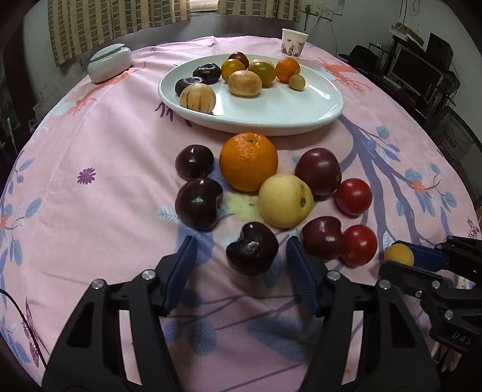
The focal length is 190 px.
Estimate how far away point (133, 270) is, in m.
0.107
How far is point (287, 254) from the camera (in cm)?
11.4
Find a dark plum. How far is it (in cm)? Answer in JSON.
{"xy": [252, 248], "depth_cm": 10.3}
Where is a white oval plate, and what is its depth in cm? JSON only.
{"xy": [307, 102], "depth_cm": 23.6}
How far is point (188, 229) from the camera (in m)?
0.128
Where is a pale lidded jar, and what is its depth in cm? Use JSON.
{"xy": [109, 61], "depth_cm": 29.7}
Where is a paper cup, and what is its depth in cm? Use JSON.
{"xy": [293, 42], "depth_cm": 34.9}
